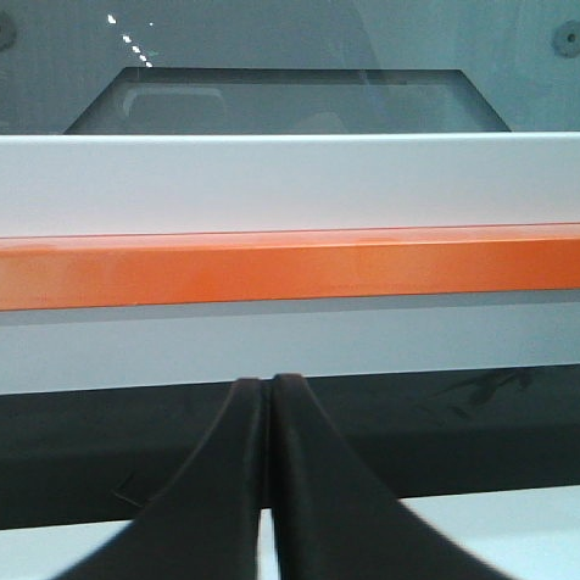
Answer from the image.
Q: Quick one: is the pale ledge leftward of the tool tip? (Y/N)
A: N.
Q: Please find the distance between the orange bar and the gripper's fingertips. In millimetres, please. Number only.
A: 98
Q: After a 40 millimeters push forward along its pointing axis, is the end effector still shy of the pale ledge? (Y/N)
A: Y.
